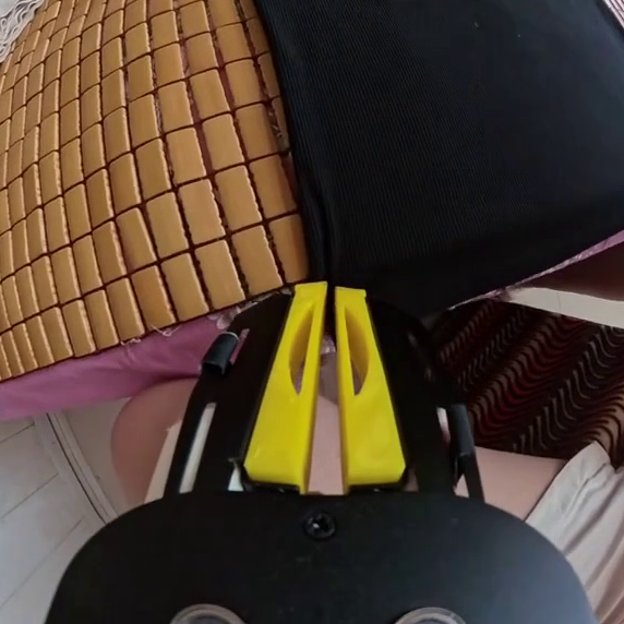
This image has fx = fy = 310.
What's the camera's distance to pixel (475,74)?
I'd estimate 16.9 centimeters.

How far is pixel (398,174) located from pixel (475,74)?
It comes to 11.5 centimeters.

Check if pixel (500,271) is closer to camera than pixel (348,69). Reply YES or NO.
NO

